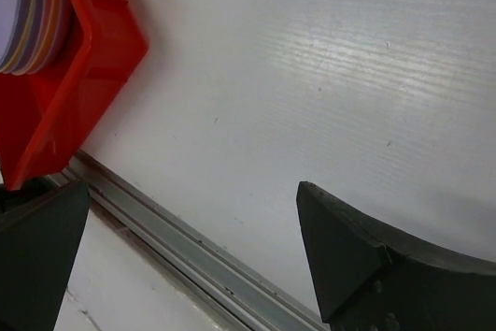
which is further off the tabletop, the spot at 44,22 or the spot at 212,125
the spot at 44,22
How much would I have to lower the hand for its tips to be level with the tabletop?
approx. 14.2cm
